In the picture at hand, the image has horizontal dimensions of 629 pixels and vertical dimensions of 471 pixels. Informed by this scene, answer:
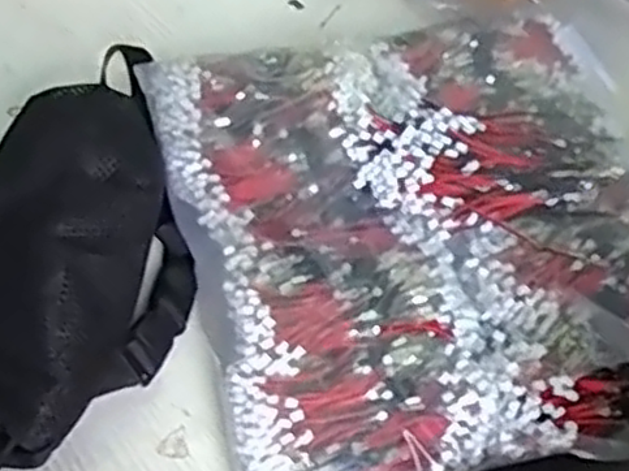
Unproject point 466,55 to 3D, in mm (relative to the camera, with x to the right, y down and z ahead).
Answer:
(113, -134, 668)

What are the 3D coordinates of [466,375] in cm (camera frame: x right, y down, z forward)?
(8.6, 7.9, 50.0)

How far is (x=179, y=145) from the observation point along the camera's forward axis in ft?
1.990

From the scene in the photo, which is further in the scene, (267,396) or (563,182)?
(563,182)

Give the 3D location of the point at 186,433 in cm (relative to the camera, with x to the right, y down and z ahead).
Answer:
(-7.5, 11.7, 51.5)

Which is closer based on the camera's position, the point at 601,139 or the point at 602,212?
the point at 602,212

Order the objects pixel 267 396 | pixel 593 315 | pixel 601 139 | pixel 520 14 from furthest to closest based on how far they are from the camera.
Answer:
pixel 520 14
pixel 601 139
pixel 593 315
pixel 267 396

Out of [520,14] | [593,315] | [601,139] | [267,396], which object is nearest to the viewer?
[267,396]

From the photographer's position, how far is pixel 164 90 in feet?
2.107

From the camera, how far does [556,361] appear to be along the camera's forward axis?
0.516 m

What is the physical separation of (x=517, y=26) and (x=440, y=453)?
14.37 inches

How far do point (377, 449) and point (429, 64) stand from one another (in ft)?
1.031

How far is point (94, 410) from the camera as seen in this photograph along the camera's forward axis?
522 mm

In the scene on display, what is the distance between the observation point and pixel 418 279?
0.526 metres

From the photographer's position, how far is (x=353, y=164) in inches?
23.50

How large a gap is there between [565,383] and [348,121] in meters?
0.225

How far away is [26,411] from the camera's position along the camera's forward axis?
0.466 metres

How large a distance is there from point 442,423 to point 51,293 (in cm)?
22.2

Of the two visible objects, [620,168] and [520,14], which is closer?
[620,168]

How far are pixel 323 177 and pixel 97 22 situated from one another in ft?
0.947

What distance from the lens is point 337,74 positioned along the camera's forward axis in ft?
2.106

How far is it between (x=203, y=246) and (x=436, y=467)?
8.00 inches

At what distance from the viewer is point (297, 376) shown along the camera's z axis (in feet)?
1.614
